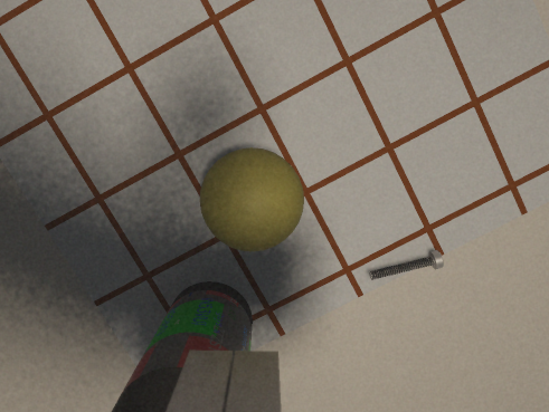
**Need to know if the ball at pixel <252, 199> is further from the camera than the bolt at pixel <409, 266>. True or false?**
False.

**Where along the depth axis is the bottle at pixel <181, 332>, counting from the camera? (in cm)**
Depth: 19.4 cm.

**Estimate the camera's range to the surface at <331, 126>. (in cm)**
Close to 24.5 cm.

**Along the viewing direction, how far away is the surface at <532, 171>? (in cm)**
The surface at <532, 171> sits about 25.1 cm away.

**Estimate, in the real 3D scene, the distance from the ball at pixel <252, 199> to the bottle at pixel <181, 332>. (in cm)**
7.2 cm or so.

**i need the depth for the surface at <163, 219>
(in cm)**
Its depth is about 25.3 cm.

